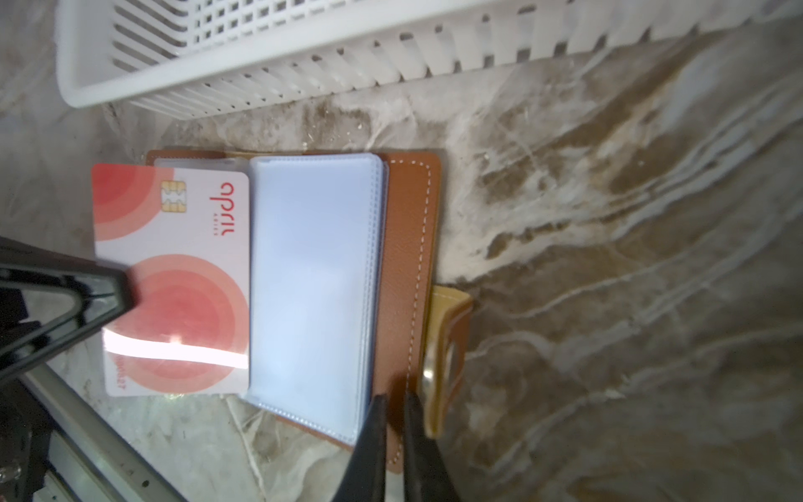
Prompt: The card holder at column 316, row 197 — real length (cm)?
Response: 10 cm

